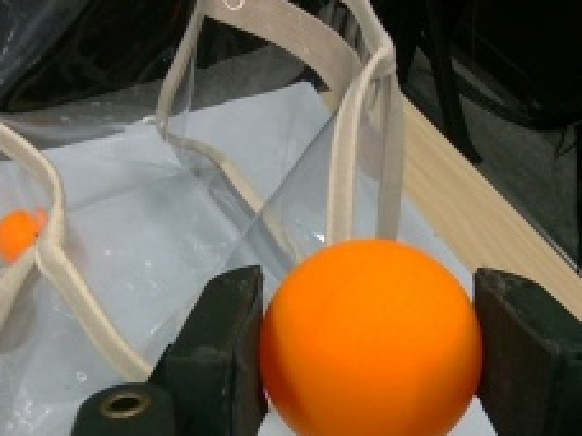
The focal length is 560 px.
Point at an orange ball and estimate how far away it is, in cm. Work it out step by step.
Pixel: (371, 348)
Edge pixels: (261, 351), (481, 351)
Size in the image = 481 − 261 = 220 px
Real size ≈ 3.5 cm
Depth = focal length × real size / size in the image = 560 × 3.5 / 220 = 8.9 cm
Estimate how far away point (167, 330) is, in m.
0.345
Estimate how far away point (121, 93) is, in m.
0.363
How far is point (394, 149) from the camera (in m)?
0.232
